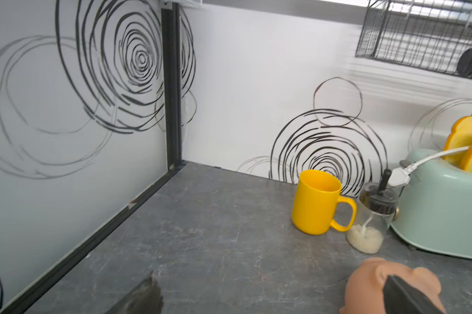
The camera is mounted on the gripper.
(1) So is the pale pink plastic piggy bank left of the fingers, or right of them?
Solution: Easy: right.
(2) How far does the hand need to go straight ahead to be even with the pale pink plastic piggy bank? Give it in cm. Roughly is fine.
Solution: Close to 9 cm.
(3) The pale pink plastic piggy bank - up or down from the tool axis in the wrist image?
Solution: Looks like down.
